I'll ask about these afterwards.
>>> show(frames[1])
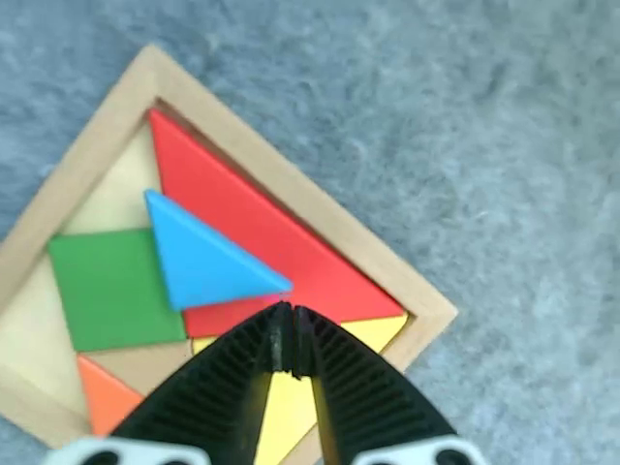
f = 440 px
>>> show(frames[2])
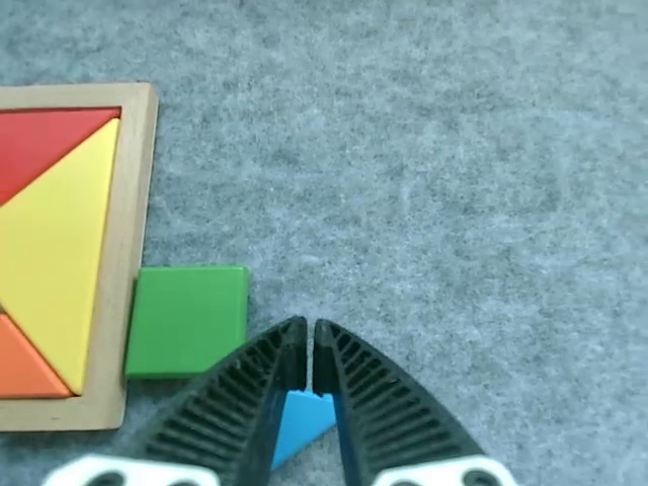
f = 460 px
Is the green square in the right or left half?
left
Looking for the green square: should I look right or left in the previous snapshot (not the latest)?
left
